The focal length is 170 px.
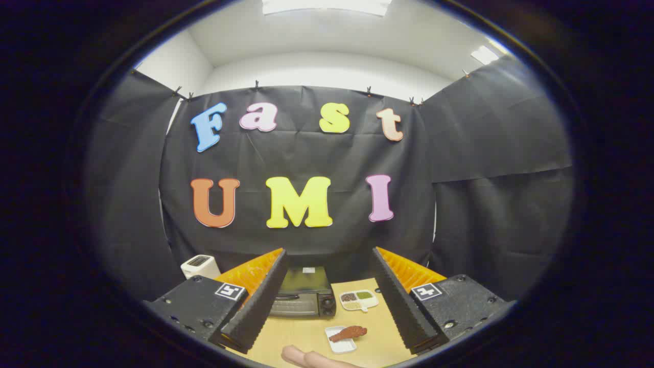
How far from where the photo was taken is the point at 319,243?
0.843 meters

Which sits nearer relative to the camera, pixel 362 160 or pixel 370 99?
pixel 362 160

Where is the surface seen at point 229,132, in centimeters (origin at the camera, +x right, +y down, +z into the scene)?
(-61.0, -40.4, 81.0)

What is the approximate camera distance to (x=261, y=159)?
84.0cm

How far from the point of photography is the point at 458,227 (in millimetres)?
763

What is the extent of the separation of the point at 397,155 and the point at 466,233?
0.709m

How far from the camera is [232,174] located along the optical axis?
0.798 meters

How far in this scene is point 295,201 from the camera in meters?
0.856

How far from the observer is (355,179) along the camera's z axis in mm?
925

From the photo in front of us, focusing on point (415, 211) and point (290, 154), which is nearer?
point (290, 154)

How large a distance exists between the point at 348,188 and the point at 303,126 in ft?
1.616

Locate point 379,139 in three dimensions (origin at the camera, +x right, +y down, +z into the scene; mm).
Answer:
(304, -370, 983)

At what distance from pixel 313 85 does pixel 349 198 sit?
924 mm

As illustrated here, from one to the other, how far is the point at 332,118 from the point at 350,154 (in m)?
0.288

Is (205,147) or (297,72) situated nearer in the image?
(205,147)

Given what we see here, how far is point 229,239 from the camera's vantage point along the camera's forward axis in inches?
29.54

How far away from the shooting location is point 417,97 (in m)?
1.075

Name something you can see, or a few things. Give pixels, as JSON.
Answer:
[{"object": "small white tray", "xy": [341, 342]}]
